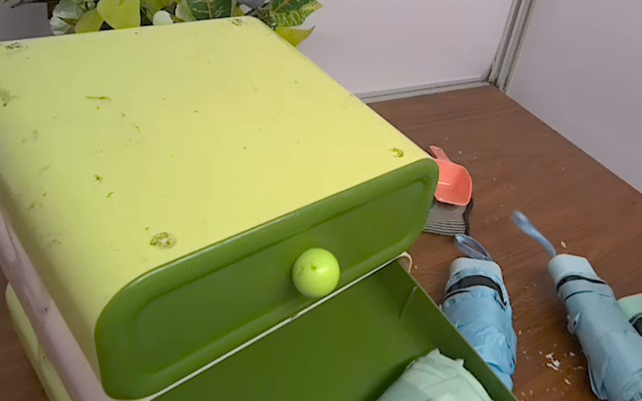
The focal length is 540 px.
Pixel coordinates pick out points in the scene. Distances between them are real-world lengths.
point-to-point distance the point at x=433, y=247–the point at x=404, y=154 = 29.4 centimeters
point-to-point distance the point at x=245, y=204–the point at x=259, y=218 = 1.0 centimeters
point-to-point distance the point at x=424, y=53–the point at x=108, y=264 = 72.2 centimeters
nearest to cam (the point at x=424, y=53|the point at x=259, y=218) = the point at x=259, y=218
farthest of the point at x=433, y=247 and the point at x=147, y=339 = the point at x=433, y=247
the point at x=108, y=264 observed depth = 23.8 centimeters
